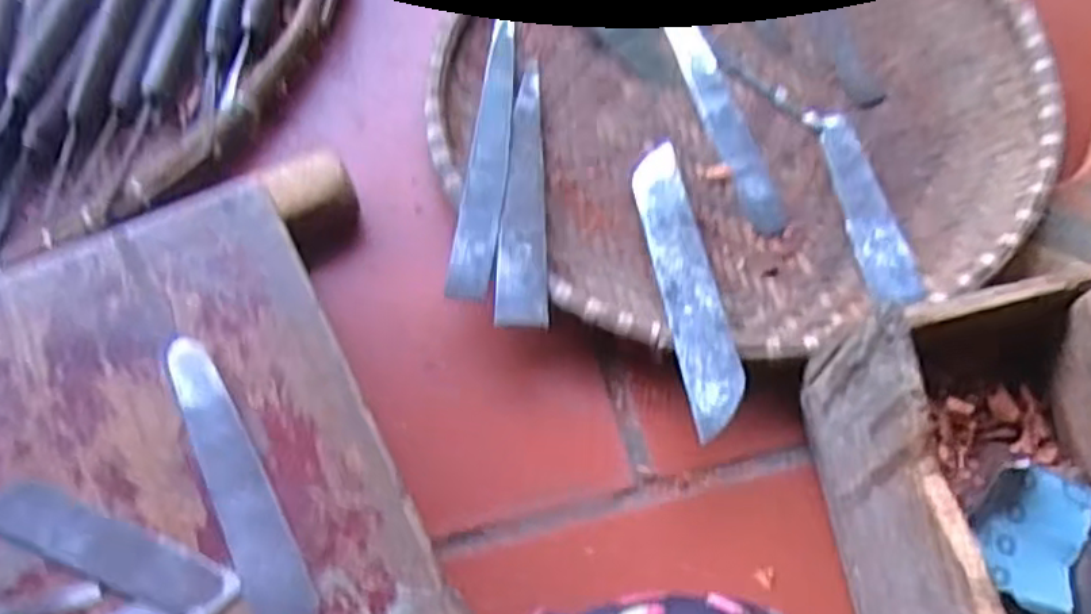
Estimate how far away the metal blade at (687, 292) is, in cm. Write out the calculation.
Opposite edges: (648, 152), (725, 428)
Real size ≈ 14.3 cm
Size in the image = √((725 − 648)² + (428 − 152)²) = 287 px
Focal length ≈ 890 px
Distance = focal length × real size ÷ size in the image = 890 × 14.3 ÷ 287 = 44.3 cm
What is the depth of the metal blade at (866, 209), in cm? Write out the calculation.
Opposite edges: (827, 114), (904, 305)
Real size ≈ 11.0 cm
Size in the image = √((904 − 827)² + (305 − 114)²) = 206 px
Distance = focal length × real size ÷ size in the image = 890 × 11.0 ÷ 206 = 47.5 cm
